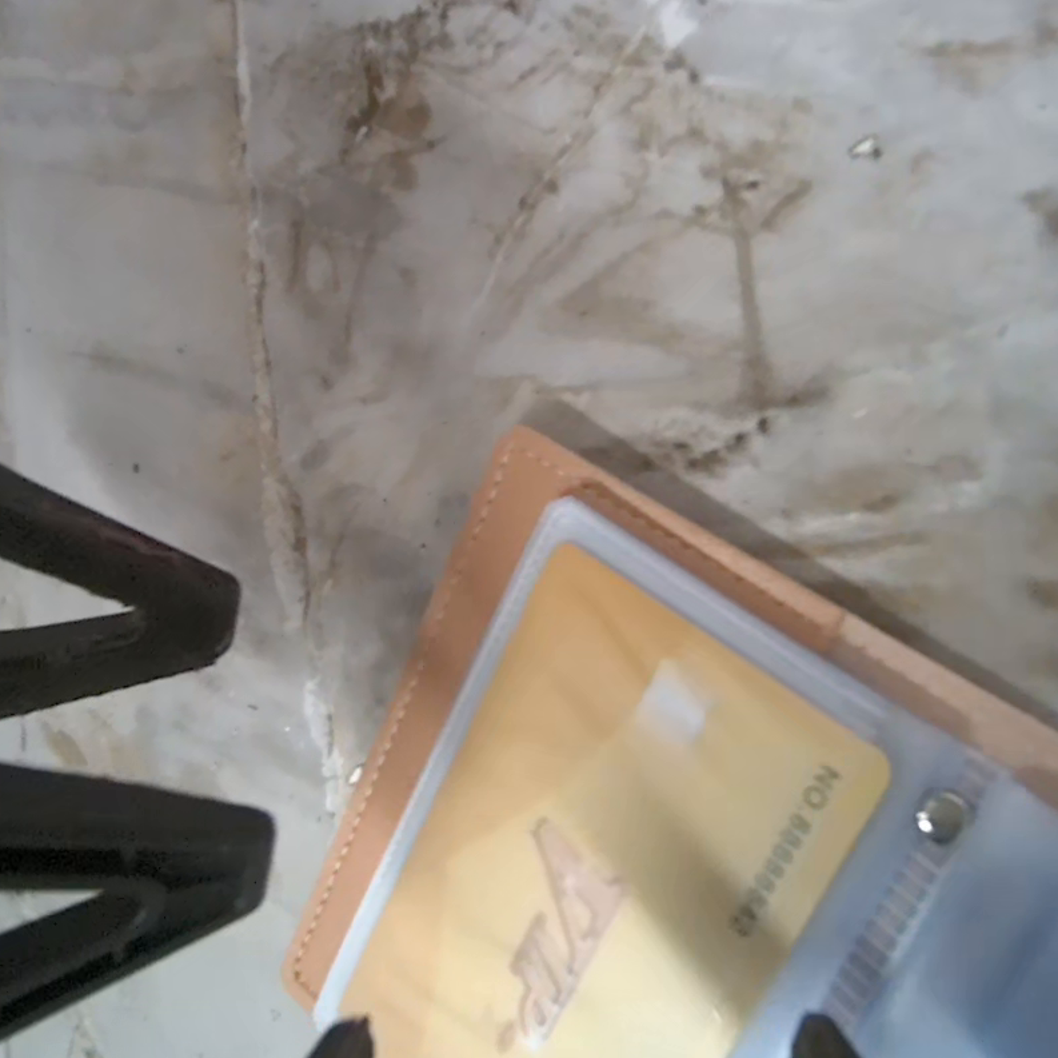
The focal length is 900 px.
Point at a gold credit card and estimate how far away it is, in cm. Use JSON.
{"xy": [657, 799], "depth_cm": 12.9}
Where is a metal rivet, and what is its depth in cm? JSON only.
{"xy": [941, 810], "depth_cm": 11.7}
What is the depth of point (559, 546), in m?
0.137
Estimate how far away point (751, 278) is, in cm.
13.2
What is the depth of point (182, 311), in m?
0.187
